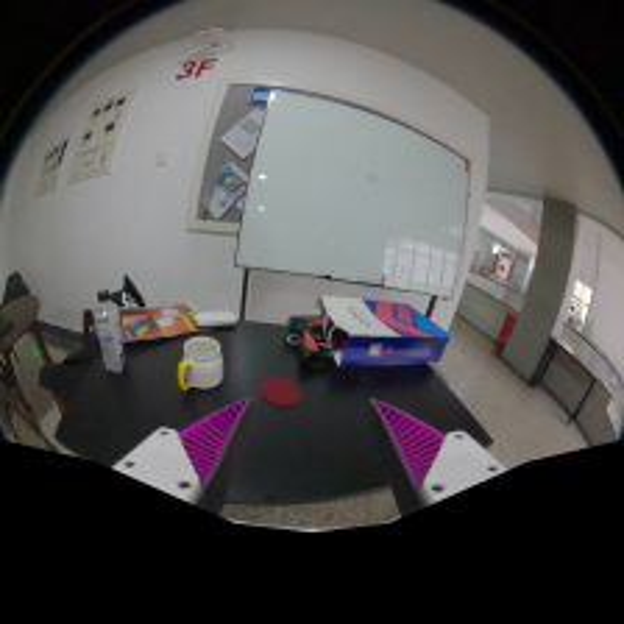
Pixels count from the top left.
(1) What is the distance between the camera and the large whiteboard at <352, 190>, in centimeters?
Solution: It's about 99.0 cm away.
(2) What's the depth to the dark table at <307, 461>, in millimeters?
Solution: The depth is 363 mm.
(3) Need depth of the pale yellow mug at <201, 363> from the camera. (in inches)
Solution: I'd say 17.2 in.
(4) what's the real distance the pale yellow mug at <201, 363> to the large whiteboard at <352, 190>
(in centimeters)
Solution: Best guess: 93.5 cm.
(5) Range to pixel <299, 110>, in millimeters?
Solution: Estimated at 820 mm.
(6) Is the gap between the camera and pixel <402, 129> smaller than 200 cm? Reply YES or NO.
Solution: YES.
